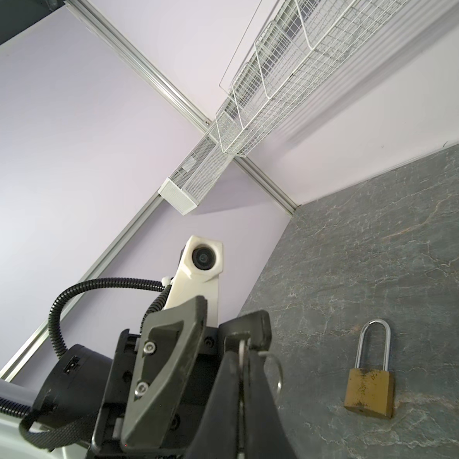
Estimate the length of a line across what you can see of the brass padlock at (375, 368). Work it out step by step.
Actual size ≈ 11.6 cm
Endpoints: (367, 414), (384, 320)
Apparent size = sqrt((384 - 367)^2 + (414 - 320)^2) = 96 px
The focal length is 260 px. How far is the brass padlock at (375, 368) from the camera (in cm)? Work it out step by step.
Depth = focal length * actual size / apparent size = 260 * 11.6 / 96 = 31.4 cm
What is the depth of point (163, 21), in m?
0.697
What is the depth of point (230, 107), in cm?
72.7
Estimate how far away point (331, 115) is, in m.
0.625
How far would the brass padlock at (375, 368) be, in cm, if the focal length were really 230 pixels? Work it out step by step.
Depth = focal length * actual size / apparent size = 230 * 11.6 / 96 = 27.8 cm
